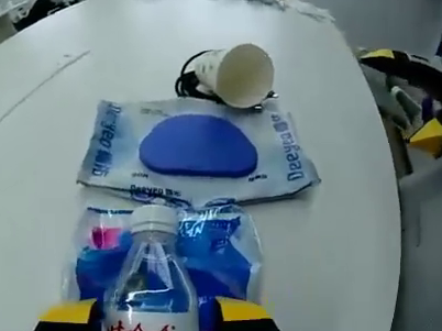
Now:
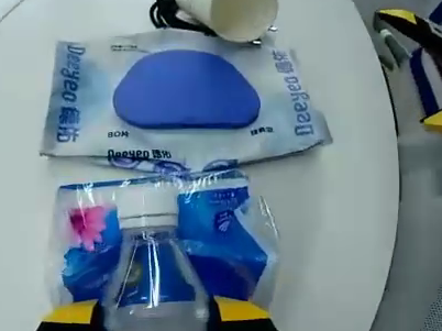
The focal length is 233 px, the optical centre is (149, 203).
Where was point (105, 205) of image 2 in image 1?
[122, 226]
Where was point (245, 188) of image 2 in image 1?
[238, 218]
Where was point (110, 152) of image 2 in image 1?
[132, 186]
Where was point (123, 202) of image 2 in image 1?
[136, 214]
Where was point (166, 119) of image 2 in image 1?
[179, 166]
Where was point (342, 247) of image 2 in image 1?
[339, 280]
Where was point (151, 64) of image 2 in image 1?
[171, 124]
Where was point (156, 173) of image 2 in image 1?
[167, 205]
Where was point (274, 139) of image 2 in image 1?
[268, 183]
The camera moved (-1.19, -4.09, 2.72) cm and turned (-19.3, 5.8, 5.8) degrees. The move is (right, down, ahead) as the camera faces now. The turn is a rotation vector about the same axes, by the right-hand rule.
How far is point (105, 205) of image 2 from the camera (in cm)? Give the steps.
In image 1: (122, 226)
Lens distortion: small
With the camera's turn undone = (122, 226) rotated by (19.3, -5.8, -5.8) degrees = (95, 150)
Shift in y = 150 - 205 = -55 px
Pixels from centre = 150 - 203 = -53 px
Depth = (focal length · move down - pixels from centre · move ahead) / shift = (233 · (-4.09) - (-53) · 2.72) / (-55) = (-952.97 - (-144.16)) / (-55) = -808.81 / (-55) = 14.7 cm
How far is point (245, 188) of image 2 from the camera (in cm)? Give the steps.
In image 1: (238, 218)
Lens distortion: too large to triangulate
Depth ≈ 13.9 cm
